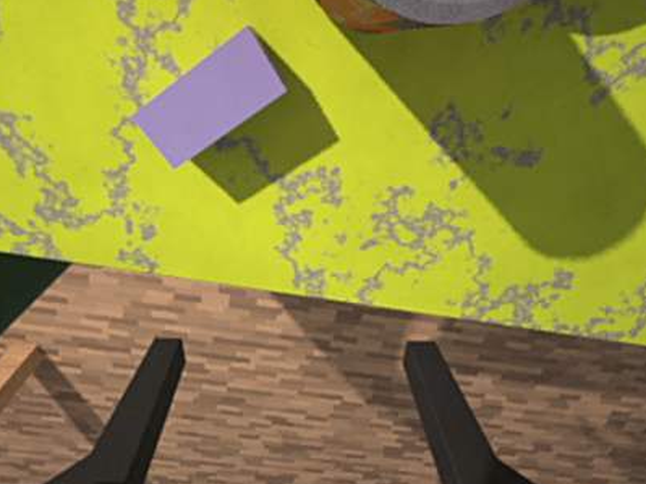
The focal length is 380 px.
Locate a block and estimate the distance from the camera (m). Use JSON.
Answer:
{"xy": [211, 97], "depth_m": 0.177}

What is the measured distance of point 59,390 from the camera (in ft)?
3.982

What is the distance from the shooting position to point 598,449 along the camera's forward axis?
152.3 centimetres

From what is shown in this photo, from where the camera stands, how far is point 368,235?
245mm

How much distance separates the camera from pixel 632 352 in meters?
1.286

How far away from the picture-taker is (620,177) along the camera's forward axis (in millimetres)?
239

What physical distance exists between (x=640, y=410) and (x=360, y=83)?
1.780m

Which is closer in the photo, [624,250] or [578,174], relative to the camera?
[578,174]

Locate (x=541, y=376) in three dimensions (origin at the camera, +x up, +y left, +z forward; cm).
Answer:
(-44.7, -72.1, 131.5)

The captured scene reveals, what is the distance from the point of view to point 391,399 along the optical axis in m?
1.326

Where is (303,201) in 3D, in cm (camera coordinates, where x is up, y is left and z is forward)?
(2.5, 1.3, 23.1)

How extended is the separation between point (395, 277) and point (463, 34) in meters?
0.144

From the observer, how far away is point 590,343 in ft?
4.126

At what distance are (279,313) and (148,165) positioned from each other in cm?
94.4

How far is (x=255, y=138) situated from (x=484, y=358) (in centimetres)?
126.4

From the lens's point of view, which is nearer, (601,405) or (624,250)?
(624,250)

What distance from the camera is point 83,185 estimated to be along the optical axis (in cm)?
21.6
